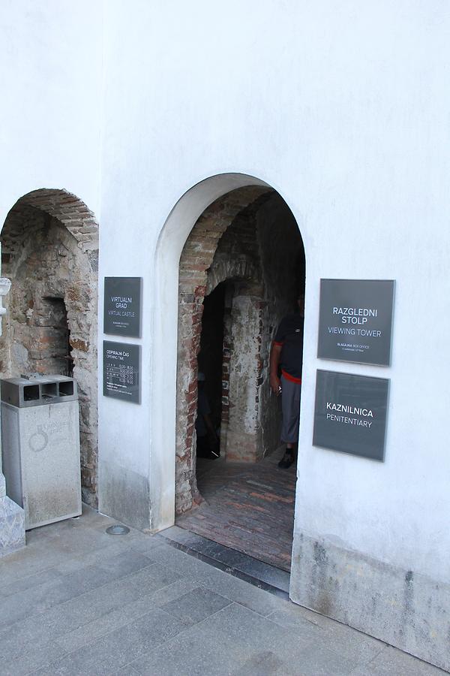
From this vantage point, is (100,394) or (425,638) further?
(100,394)

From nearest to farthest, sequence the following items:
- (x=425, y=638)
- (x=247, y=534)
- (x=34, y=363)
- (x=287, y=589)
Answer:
(x=425, y=638), (x=287, y=589), (x=247, y=534), (x=34, y=363)

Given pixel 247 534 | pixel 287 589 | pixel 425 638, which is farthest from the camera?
pixel 247 534

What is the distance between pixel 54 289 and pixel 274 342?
235 centimetres

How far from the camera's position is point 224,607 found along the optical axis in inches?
147

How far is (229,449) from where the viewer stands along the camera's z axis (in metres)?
6.72

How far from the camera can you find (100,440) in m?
5.16

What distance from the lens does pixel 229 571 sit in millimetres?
4180

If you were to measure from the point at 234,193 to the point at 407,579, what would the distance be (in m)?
3.05

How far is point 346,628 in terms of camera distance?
353 centimetres

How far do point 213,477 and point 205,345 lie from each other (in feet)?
6.45

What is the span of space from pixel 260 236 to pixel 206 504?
9.27ft

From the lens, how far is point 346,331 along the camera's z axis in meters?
3.46

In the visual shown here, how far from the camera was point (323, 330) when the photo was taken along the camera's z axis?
3.55 m

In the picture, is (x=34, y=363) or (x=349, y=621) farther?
(x=34, y=363)

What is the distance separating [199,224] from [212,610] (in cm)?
285

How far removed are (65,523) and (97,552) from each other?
2.14 ft

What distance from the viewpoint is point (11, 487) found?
4.80m

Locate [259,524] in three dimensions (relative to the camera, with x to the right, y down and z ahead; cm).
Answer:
(30, 158, 497)

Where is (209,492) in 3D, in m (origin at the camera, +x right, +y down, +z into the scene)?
(-0.15, 1.49, 5.64)

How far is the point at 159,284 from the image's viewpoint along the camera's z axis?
15.2ft

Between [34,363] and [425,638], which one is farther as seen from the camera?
[34,363]

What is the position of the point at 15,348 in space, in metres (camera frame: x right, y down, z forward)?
(-2.26, 0.11, 6.30)
